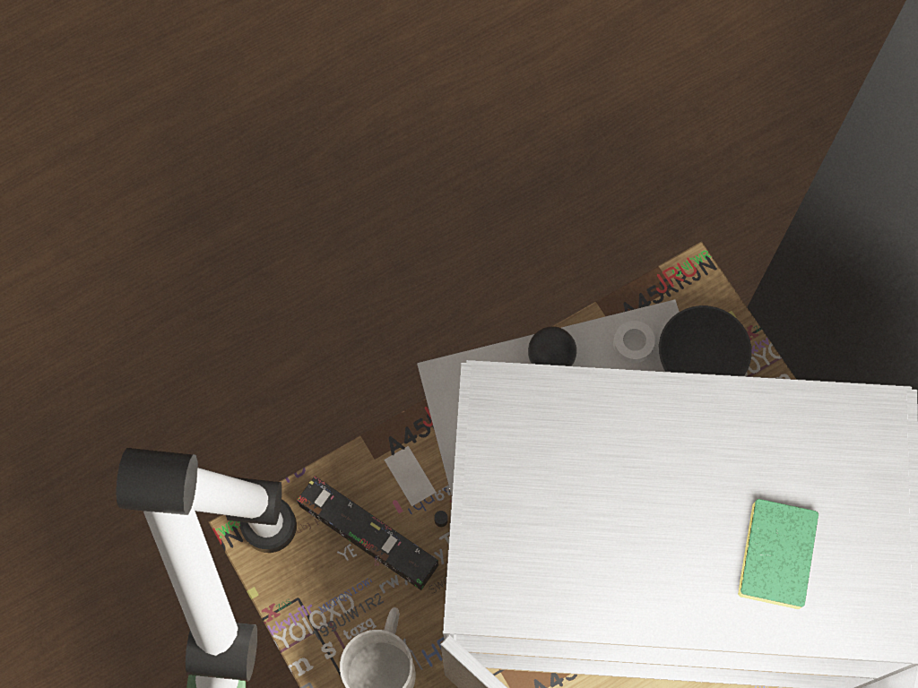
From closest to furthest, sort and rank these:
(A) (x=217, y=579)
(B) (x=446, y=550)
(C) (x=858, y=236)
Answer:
1. (A) (x=217, y=579)
2. (B) (x=446, y=550)
3. (C) (x=858, y=236)

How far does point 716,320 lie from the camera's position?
215.1 cm

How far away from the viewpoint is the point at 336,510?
2.057 metres

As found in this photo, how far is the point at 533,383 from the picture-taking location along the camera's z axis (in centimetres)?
180.4

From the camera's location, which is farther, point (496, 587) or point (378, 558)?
point (378, 558)

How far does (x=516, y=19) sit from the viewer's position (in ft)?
10.556

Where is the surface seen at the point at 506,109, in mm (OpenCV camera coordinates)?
(95, -472, 3155)

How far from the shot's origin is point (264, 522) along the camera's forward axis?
6.316 feet

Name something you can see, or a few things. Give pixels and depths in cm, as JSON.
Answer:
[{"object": "ball", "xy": [552, 348], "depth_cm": 209.8}, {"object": "sponge", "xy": [778, 554], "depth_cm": 171.7}]

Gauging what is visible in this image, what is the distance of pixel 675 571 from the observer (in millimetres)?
1737

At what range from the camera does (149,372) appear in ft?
9.811

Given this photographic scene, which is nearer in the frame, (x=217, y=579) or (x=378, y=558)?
(x=217, y=579)

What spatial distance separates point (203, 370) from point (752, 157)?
3.803 feet

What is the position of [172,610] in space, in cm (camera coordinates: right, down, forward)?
(-52.1, 48.5, 285.2)

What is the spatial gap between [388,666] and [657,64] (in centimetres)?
159.5

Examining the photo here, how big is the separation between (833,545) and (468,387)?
44.5 centimetres

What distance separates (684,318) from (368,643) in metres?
0.612

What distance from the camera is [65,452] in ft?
9.656
